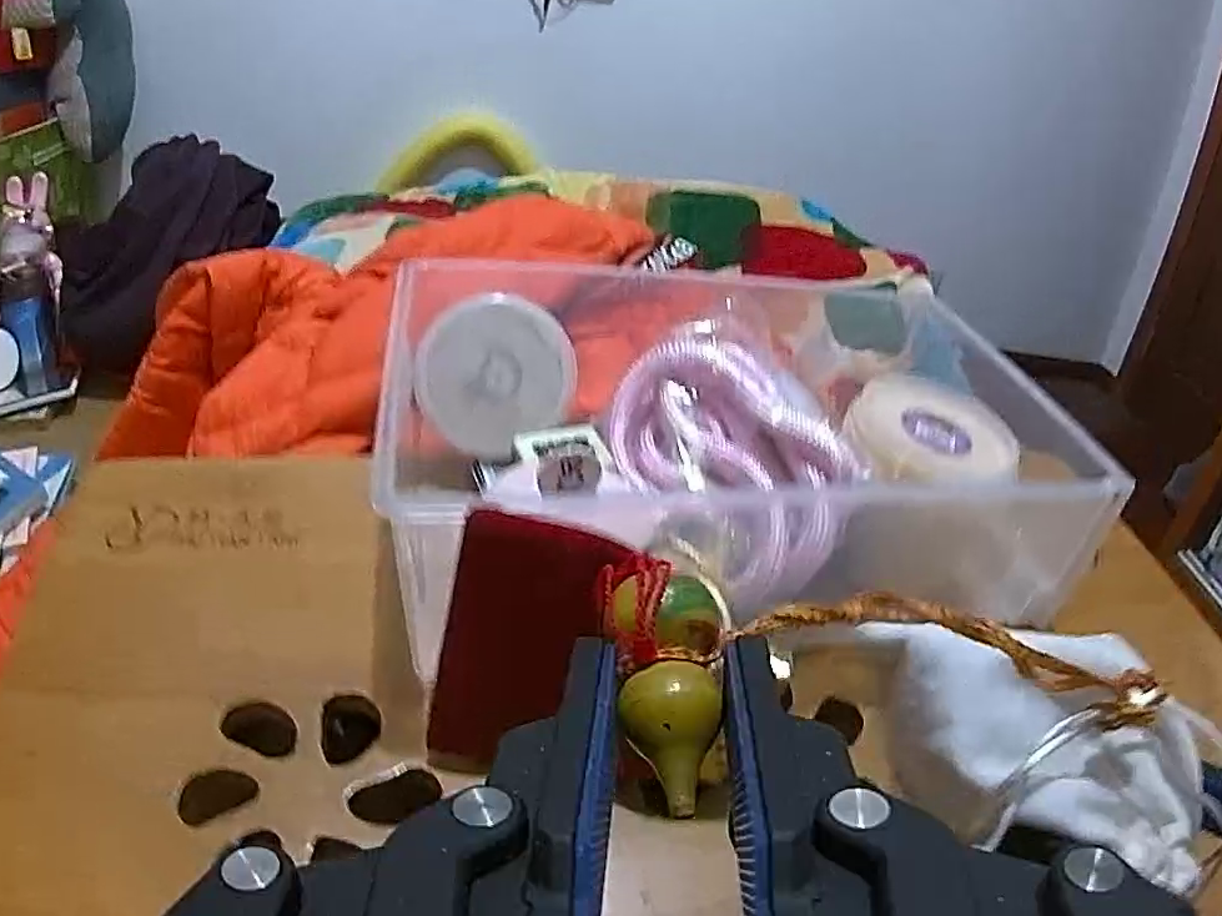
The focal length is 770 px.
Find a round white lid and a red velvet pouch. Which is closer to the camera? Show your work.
Round white lid: at (496, 373), depth: about 29.3 cm
Red velvet pouch: at (527, 635), depth: about 18.7 cm
Depths: 18.7 < 29.3
Closer to the camera: red velvet pouch
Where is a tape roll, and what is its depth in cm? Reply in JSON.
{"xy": [933, 442], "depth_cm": 27.0}
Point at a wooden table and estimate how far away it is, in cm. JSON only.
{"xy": [177, 635], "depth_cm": 21.4}
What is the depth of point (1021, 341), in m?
2.385
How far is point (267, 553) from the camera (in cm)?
25.3
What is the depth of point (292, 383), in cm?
36.0
